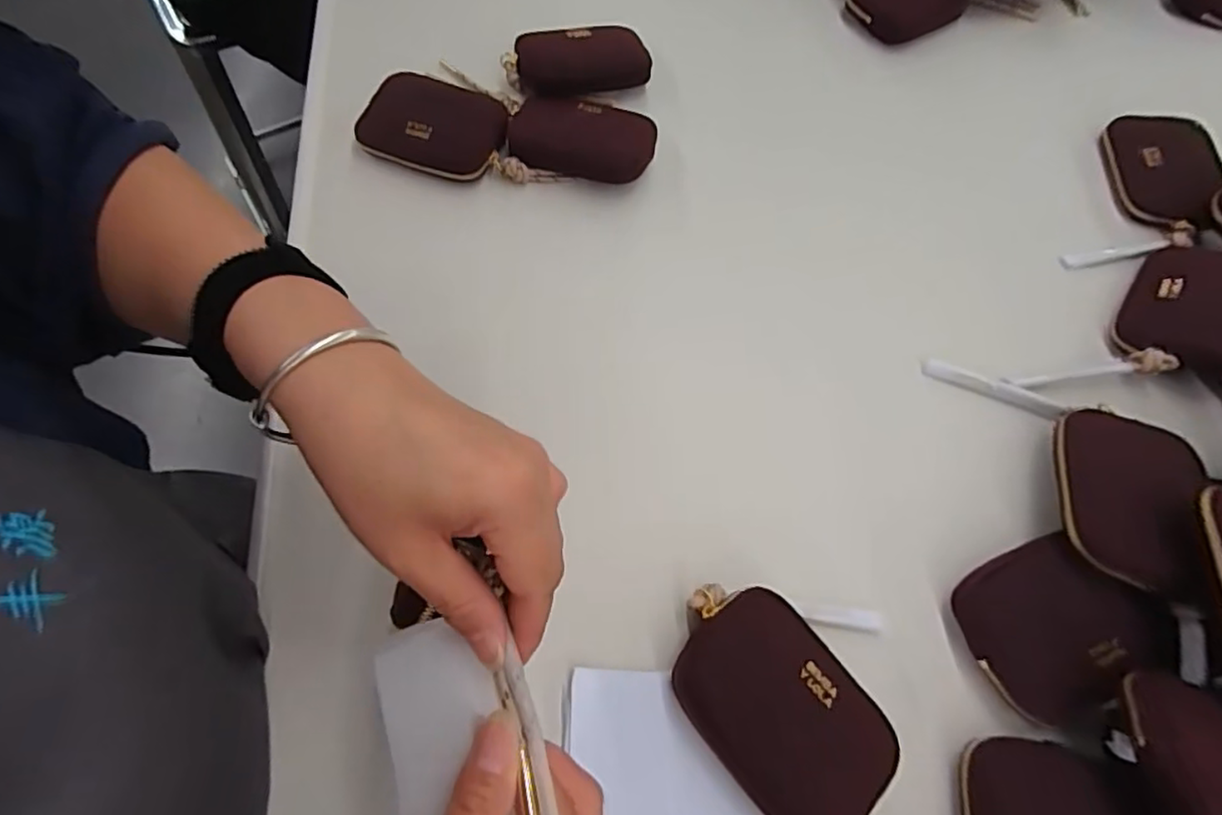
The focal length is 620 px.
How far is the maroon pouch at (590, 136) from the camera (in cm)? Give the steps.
Endpoints: (507, 127), (654, 153)
Actual size ≈ 12.6 cm
Size in pixels = √((654 − 507)² + (153 − 127)²) = 149 px
Depth = focal length × actual size ÷ size in pixels = 620 × 12.6 ÷ 149 = 52.4 cm
